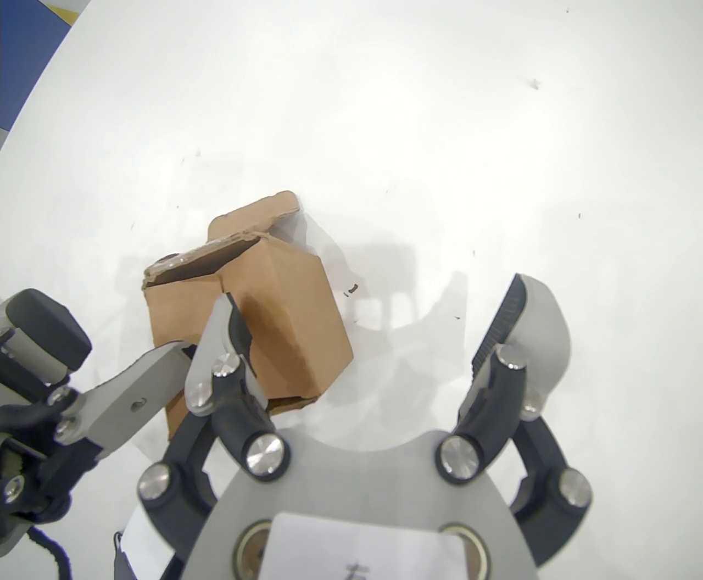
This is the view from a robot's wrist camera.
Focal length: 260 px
farther from camera: the spot at (105, 206) or the spot at (497, 164)?
A) the spot at (105, 206)
B) the spot at (497, 164)
A
From the camera, how far is the spot at (382, 77)?
A) 1 inch
B) 8 inches
C) 4 inches
D) 2 inches
B
Work out which of the spot at (174, 386) and the spot at (589, 418) is closer to the camera.
A) the spot at (589, 418)
B) the spot at (174, 386)
B
Relative to the camera, is the spot at (199, 278) nearer than the spot at (416, 191)?
A) No
B) Yes
B
need distance the spot at (382, 77) to the spot at (105, 206)
A) 22 inches
B) 11 inches
B
